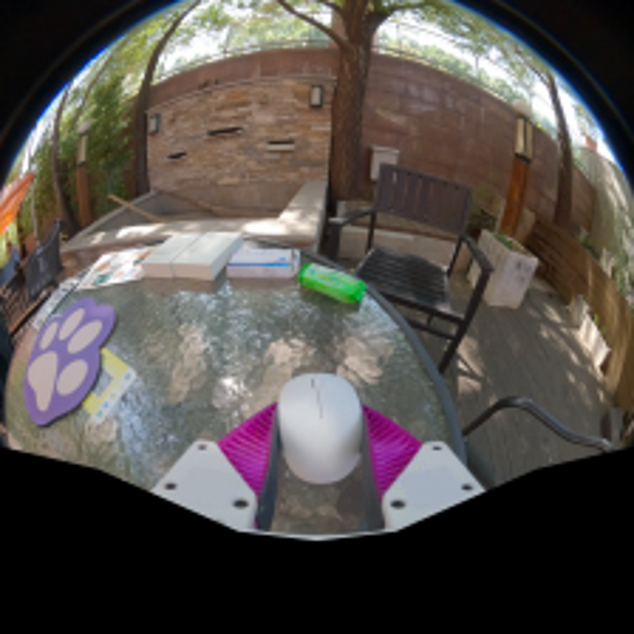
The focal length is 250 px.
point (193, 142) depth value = 2.3 m.
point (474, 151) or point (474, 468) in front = Point (474, 468).
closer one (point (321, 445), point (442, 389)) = Point (321, 445).
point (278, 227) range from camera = 1.2 m.
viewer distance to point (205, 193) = 2.7 m.
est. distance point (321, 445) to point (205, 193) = 3.5 m.
